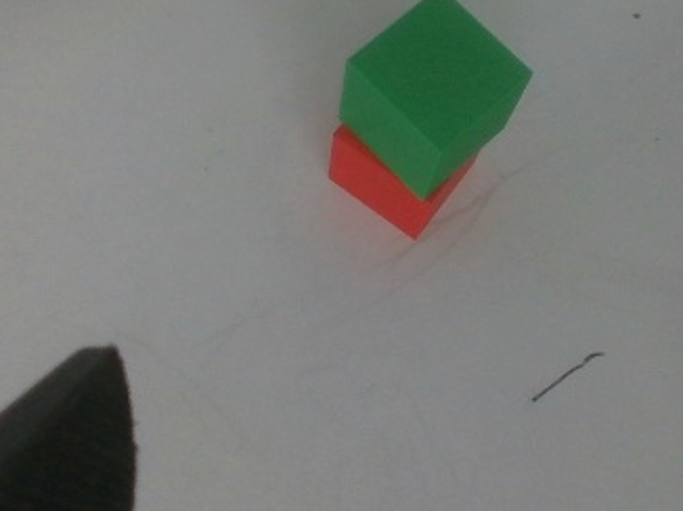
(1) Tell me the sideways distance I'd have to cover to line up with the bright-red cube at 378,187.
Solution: Left 1.0 centimeters.
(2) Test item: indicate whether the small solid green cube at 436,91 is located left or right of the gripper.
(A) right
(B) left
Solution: A
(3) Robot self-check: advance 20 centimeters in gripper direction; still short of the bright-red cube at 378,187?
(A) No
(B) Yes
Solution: B
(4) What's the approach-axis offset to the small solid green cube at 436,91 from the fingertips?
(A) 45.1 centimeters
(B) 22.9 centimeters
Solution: B
